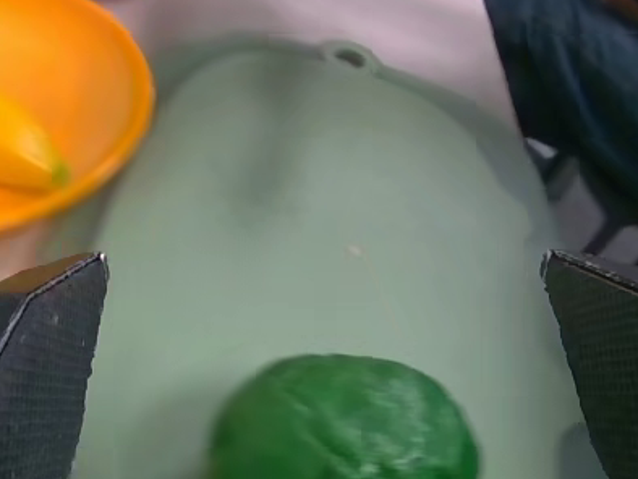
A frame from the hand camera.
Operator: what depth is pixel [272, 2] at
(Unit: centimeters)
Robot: 41.2
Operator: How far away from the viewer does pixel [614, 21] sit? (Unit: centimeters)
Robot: 88.3
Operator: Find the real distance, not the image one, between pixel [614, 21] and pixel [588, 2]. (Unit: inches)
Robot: 1.7
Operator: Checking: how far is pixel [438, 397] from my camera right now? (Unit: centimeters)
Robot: 16.7
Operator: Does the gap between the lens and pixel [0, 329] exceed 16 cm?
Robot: no
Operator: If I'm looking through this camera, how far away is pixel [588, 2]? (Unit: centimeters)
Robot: 88.8
